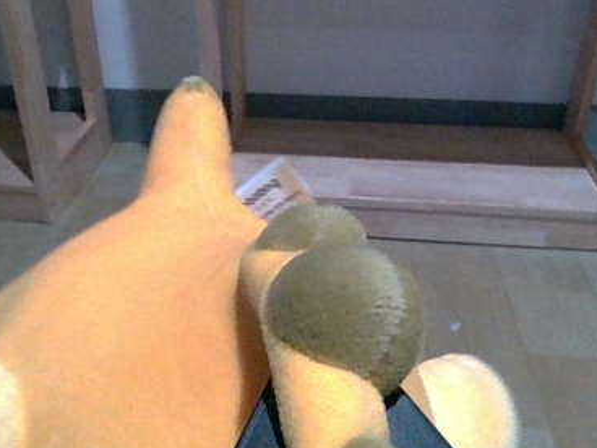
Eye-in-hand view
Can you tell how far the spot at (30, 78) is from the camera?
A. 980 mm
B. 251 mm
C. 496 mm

A

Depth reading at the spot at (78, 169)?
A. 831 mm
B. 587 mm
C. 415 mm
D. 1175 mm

D

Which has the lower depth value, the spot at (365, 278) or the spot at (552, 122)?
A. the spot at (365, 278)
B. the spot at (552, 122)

A

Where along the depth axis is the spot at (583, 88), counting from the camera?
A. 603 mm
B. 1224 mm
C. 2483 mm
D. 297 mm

B

